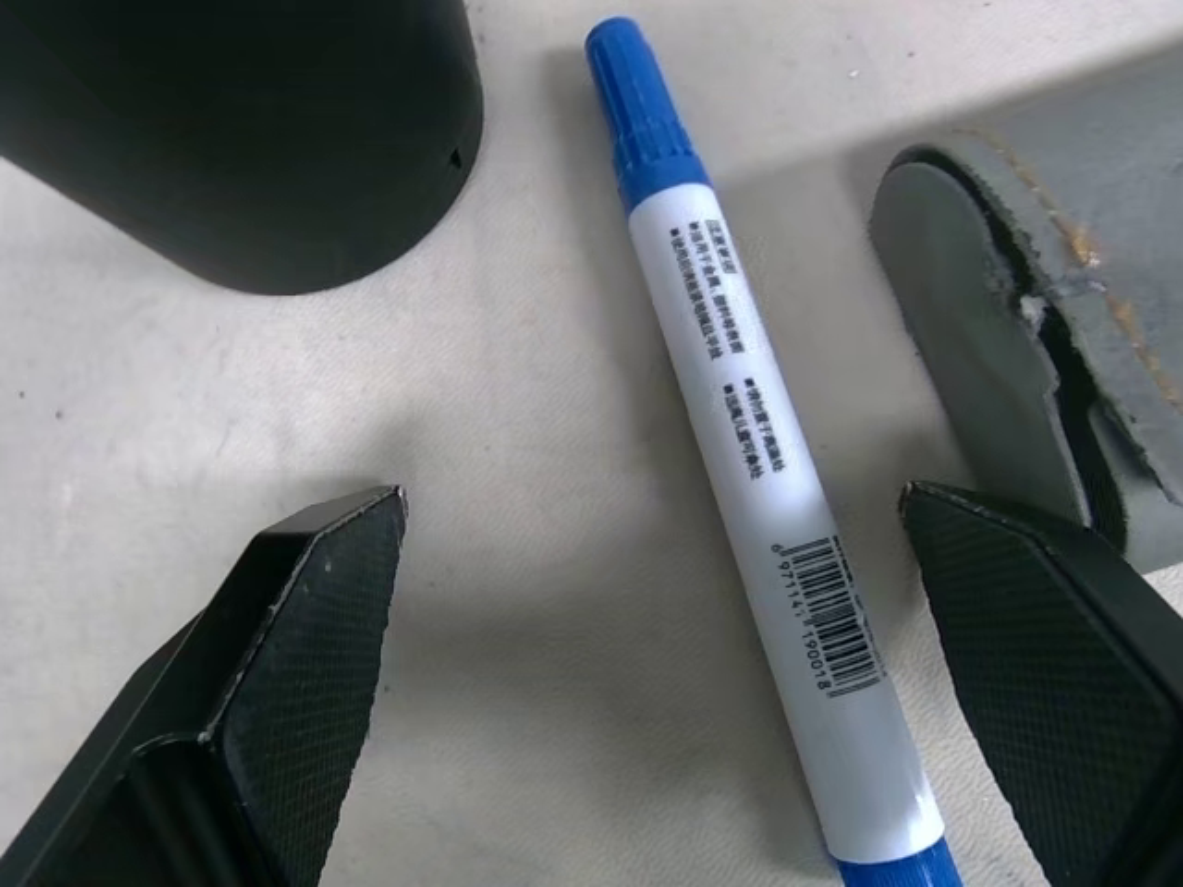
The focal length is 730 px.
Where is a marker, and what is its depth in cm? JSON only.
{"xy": [860, 762], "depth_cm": 8.4}
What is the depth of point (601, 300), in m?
0.11
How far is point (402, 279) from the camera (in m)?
0.12
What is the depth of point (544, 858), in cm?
9.5
